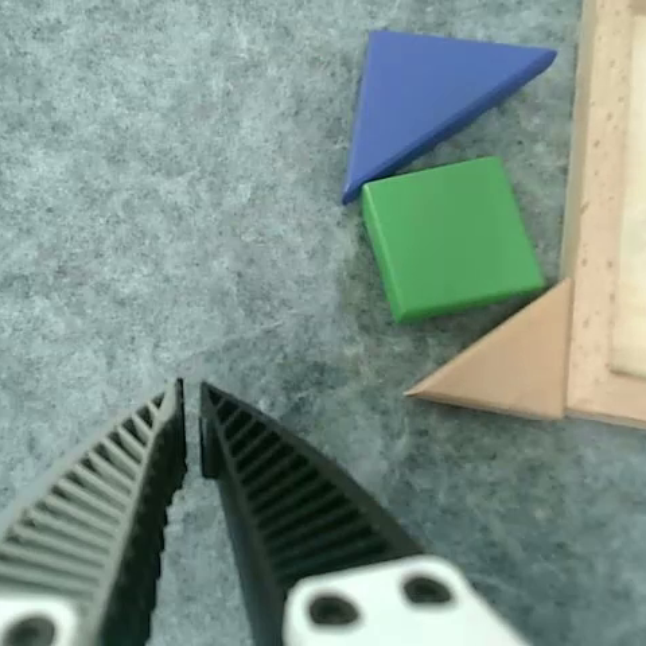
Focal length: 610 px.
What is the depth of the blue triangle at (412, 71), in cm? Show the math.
True size ≈ 3.3 cm
Opposite edges: (385, 30), (454, 134)
Size in pixels = √((454 - 385)² + (134 - 30)²) = 125 px
Distance from the camera = focal length · true size / size in pixels = 610 · 3.3 / 125 = 16.1 cm
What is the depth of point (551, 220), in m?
0.157
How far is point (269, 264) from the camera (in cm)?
15.7
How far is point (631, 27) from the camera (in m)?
0.158
